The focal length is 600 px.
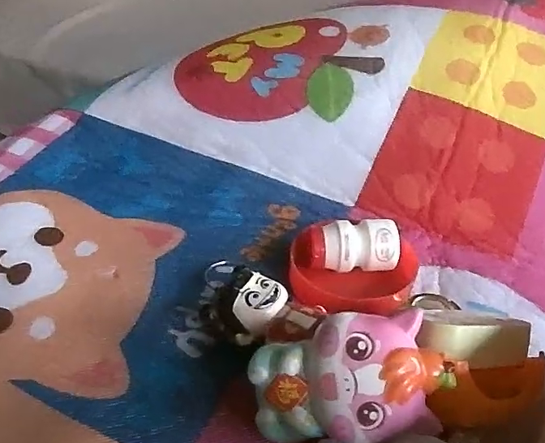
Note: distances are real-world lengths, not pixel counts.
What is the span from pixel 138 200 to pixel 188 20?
0.653 metres

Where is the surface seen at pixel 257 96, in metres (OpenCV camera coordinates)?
(-0.011, -0.081, 0.391)

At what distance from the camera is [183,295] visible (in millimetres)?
287

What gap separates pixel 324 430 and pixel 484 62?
0.952ft

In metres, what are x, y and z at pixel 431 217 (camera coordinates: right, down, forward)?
(0.092, -0.004, 0.346)

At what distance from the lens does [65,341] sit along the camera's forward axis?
257mm

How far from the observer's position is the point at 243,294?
0.248 m

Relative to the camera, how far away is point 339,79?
0.391 meters

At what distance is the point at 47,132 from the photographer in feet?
1.285

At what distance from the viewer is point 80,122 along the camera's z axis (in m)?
0.401

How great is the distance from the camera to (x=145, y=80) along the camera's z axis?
0.418 meters

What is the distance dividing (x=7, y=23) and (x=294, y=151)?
84.0 cm

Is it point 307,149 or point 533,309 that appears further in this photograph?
point 307,149

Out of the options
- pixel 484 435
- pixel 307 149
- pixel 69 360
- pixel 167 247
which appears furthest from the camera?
pixel 307 149

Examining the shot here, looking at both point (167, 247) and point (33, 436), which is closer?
point (33, 436)

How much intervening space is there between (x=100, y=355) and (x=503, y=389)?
16.9cm

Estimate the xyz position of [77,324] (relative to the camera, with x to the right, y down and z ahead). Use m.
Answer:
(-0.091, 0.045, 0.266)

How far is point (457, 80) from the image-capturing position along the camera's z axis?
38.2cm

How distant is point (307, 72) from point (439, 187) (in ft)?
0.389

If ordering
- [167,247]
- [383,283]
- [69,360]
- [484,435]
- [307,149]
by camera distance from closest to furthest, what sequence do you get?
[484,435]
[69,360]
[383,283]
[167,247]
[307,149]

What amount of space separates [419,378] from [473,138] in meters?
0.213

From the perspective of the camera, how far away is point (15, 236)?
30.9 centimetres

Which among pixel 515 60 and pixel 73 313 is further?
pixel 515 60
